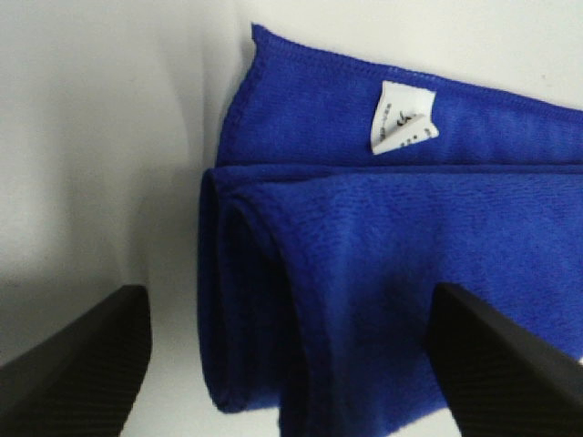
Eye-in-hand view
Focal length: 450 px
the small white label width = 2.1cm.
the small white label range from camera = 16.6cm.
